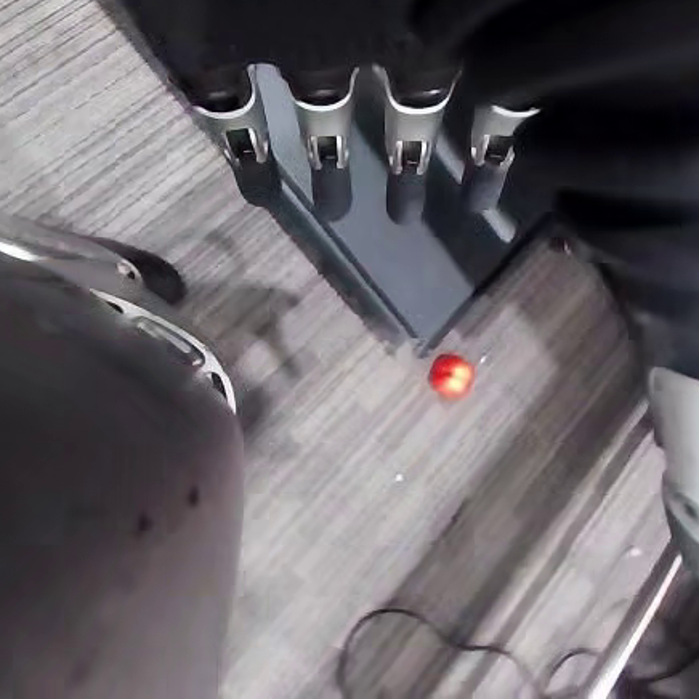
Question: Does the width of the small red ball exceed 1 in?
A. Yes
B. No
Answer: A

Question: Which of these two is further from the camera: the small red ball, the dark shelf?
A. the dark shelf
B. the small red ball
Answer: B

